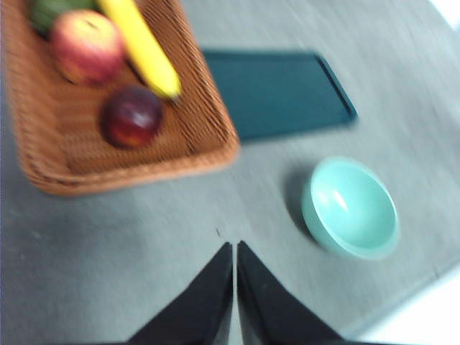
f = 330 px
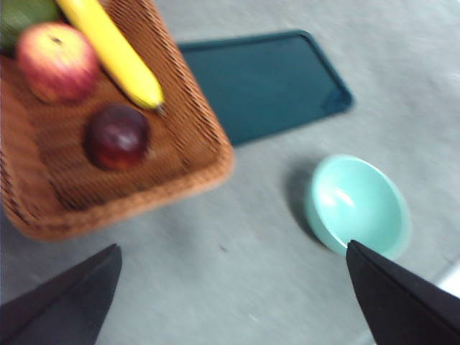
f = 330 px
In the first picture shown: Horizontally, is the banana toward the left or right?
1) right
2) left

2

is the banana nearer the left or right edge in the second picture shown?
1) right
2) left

2

